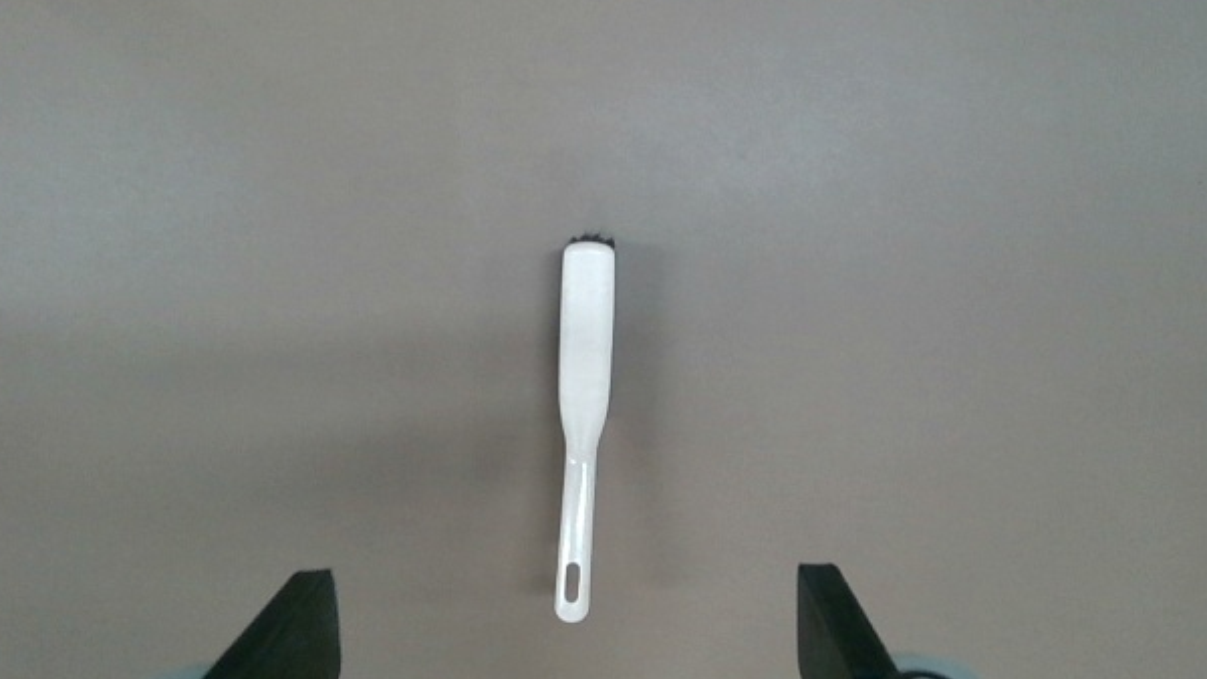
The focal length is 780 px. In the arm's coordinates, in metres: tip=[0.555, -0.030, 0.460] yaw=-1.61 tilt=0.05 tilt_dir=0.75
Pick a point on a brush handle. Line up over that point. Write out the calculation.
Brush handle: pixel (581, 472)
Where the gripper would land: (623, 325)
Offset right in the image ≈ -0.031 m
Offset up in the image ≈ -0.103 m
Image right, in the arm's axes = (cos(yaw), sin(yaw)) = (cos(-1.61), sin(-1.61)) = (-0.039, -0.999)
Image up, in the arm's axes = (-sin(yaw), cos(yaw)) = (0.999, -0.039)
Move = offset right × image right + offset up × image up = -0.031 × (-0.039, -0.999) + (-0.103) × (0.999, -0.039) = (-0.102, 0.035) m
Goal = tip + move = (0.555, -0.030) + (-0.102, 0.035) = (0.453, 0.005) m
Distance to move = √((-0.102)² + 0.035²) = 0.108 m
Lined up already (within 0.02 m)? 0.108 ≥ 0.02, so no
